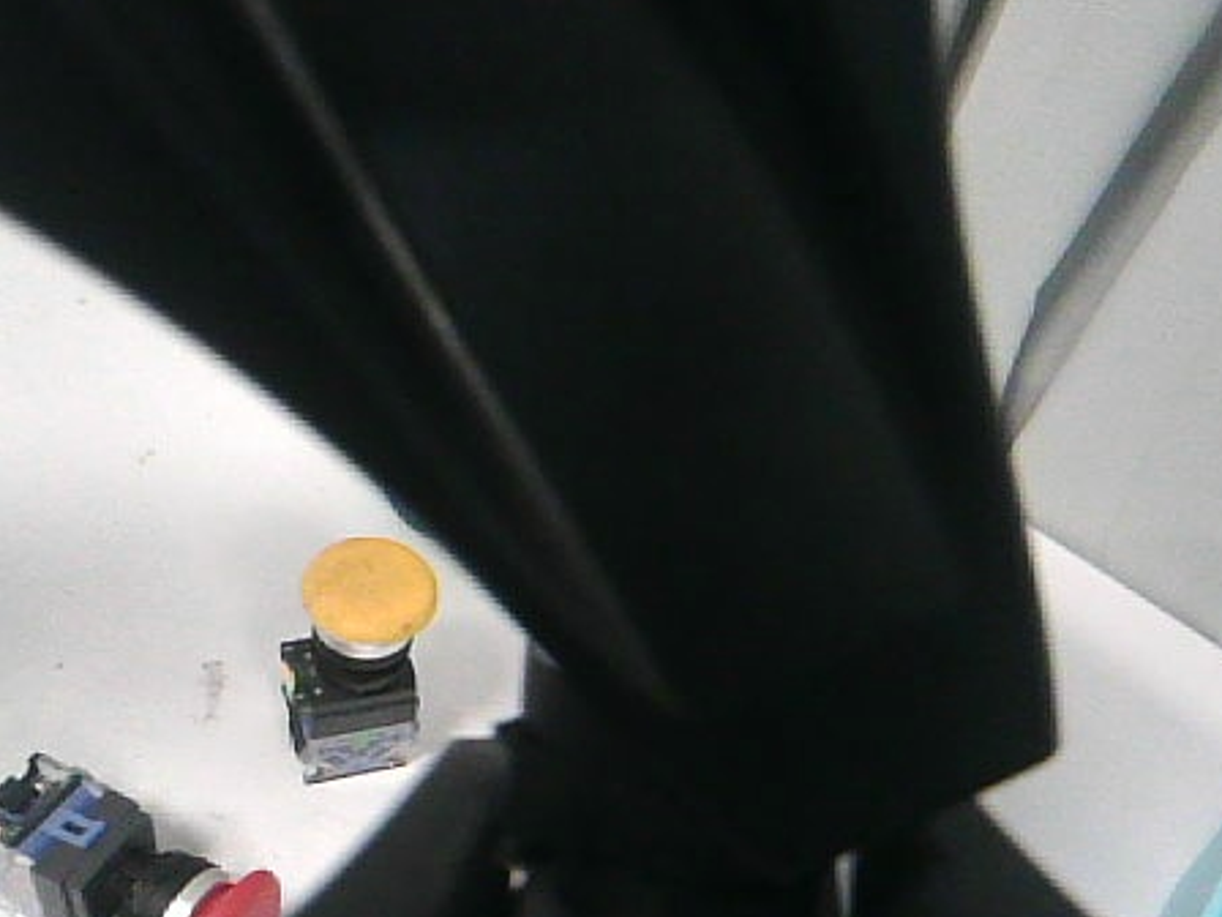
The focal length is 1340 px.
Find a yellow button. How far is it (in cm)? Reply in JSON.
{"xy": [372, 596], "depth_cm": 38.1}
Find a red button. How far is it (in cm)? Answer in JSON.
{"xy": [238, 912], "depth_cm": 35.0}
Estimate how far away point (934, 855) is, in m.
0.09
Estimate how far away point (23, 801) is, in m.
0.36
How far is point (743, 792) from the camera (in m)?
0.08
